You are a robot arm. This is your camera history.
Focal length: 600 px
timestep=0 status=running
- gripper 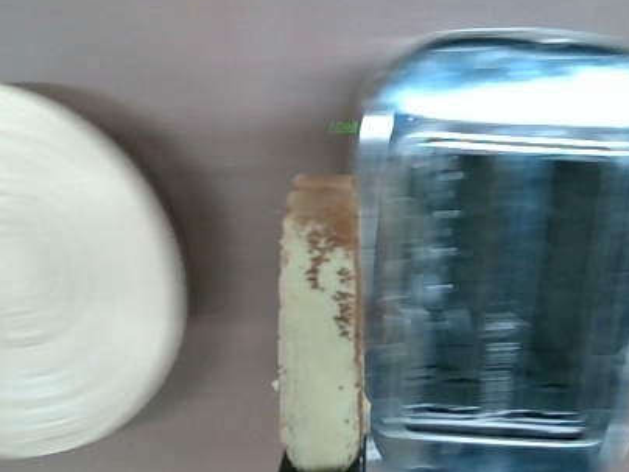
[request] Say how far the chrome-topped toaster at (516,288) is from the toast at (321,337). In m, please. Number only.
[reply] 0.215
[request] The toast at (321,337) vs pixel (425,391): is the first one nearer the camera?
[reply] yes
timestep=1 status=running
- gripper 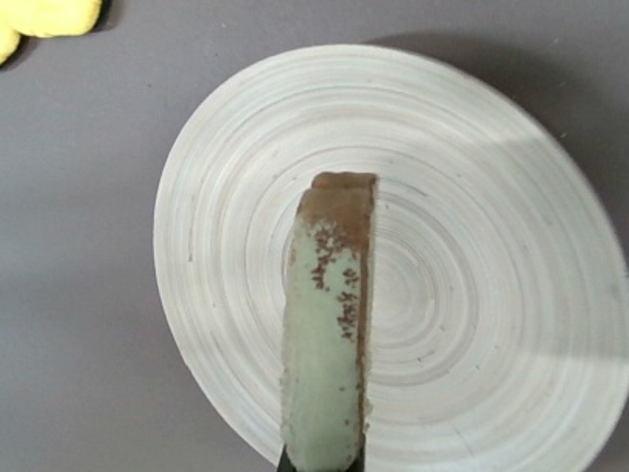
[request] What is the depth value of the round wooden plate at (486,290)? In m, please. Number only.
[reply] 0.331
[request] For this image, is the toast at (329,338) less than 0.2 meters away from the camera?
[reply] yes
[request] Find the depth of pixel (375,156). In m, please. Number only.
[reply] 0.335
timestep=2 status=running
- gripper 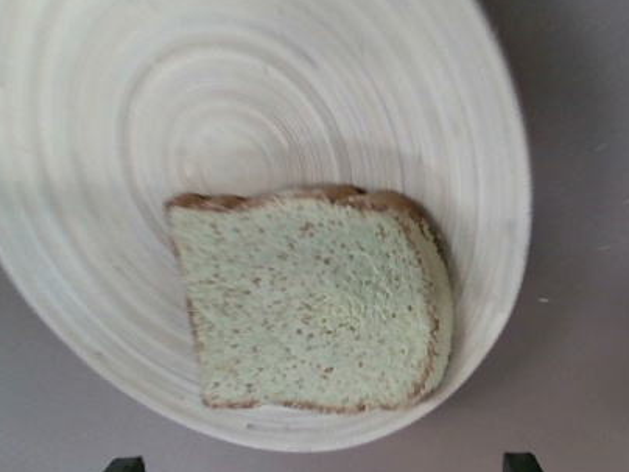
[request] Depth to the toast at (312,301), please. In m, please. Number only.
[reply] 0.296
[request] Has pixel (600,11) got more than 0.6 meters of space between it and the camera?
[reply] no
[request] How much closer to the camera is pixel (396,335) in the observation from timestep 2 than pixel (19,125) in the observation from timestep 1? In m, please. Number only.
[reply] 0.218
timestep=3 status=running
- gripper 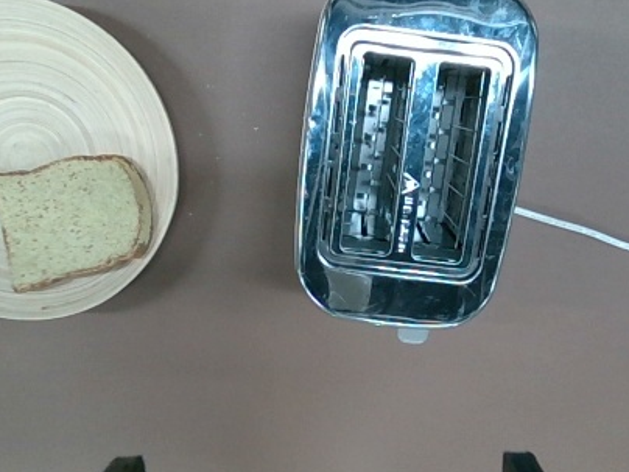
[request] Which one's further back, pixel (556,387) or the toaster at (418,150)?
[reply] pixel (556,387)
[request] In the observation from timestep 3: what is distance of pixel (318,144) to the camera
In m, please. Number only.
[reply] 0.418
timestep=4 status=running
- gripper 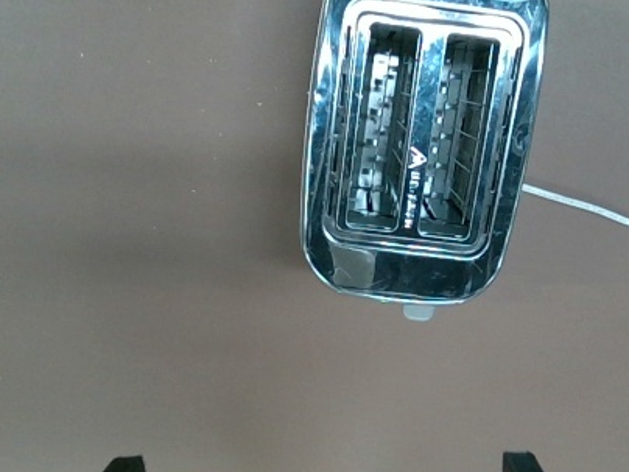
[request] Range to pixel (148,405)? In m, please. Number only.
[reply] 0.677
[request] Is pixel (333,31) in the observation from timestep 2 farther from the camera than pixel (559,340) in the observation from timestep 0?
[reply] no
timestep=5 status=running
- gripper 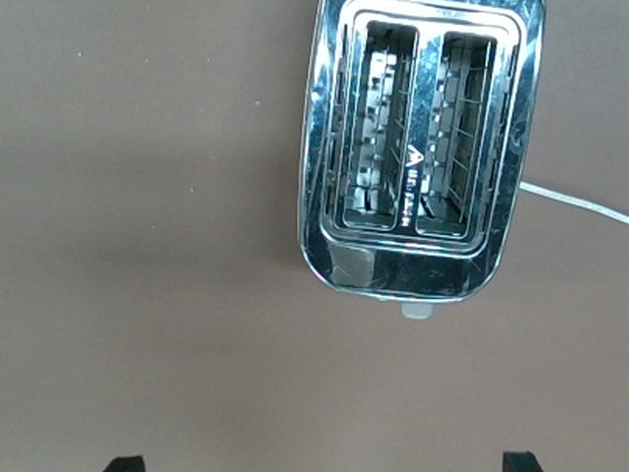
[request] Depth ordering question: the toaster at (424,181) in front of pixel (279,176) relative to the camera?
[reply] yes
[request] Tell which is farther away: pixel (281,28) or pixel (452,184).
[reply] pixel (281,28)
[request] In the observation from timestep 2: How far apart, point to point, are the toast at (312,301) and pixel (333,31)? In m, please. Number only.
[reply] 0.125
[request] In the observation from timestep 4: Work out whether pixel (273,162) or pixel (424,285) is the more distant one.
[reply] pixel (273,162)
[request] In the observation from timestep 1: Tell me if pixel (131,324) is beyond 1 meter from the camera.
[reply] no
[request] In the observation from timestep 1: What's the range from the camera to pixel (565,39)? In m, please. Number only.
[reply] 0.285
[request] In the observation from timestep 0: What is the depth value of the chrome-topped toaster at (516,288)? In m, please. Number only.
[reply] 0.316
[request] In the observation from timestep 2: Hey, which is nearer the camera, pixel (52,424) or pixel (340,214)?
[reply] pixel (340,214)
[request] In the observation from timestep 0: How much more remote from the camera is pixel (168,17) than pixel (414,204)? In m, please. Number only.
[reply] 0.166
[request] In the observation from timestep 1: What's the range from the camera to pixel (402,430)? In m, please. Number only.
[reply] 0.388
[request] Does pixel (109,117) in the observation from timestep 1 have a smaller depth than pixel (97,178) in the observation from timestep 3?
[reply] yes
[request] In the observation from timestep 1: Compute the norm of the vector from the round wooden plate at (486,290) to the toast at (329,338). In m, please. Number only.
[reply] 0.227
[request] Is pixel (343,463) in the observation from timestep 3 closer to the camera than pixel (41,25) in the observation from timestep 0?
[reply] no
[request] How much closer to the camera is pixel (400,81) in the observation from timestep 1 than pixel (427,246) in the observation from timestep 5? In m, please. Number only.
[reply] 0.133
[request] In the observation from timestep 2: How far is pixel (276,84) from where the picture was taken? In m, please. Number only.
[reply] 0.282
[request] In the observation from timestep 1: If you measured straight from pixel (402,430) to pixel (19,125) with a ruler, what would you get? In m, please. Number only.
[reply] 0.380
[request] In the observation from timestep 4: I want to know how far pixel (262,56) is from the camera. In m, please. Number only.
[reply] 0.577
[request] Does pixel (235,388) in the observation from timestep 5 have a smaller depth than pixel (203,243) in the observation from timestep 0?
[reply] no
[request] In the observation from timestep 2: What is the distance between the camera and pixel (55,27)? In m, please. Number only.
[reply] 0.301
